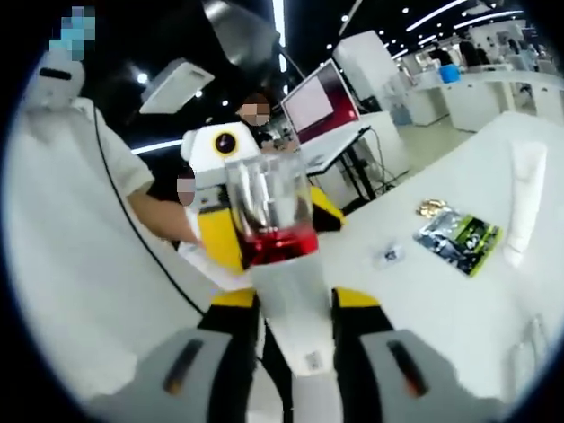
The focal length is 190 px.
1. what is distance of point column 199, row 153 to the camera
16.9cm
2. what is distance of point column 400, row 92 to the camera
275.8cm
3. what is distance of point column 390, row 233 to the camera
35.4cm
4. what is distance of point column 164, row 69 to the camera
155.9cm
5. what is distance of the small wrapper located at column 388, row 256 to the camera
31.1cm
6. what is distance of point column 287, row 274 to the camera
8.6cm
